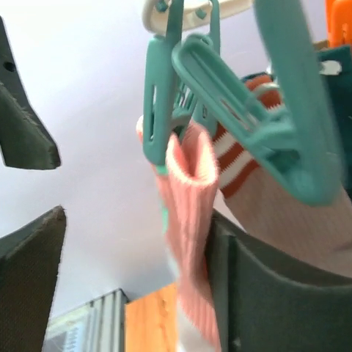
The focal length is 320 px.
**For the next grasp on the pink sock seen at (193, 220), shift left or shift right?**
I'm going with right.

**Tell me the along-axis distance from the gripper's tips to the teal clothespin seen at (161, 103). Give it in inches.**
Close to 0.9 in.

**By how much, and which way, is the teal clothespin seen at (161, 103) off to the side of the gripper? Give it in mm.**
Estimate: 12 mm right.

